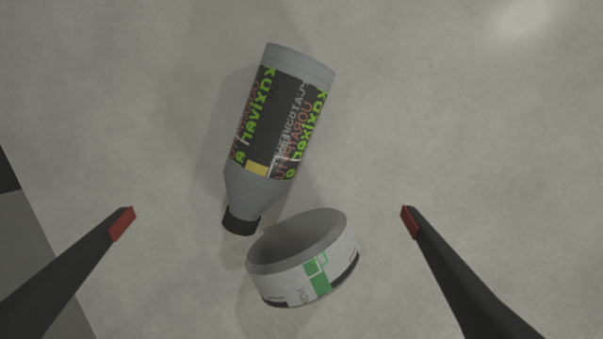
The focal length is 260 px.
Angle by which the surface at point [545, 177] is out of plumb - 90 deg
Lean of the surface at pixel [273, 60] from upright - 60 deg
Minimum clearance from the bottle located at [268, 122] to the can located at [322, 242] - 6 millimeters
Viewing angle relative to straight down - 13 deg
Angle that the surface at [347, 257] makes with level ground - 54 deg
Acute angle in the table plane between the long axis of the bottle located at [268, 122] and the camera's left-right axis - 68 deg
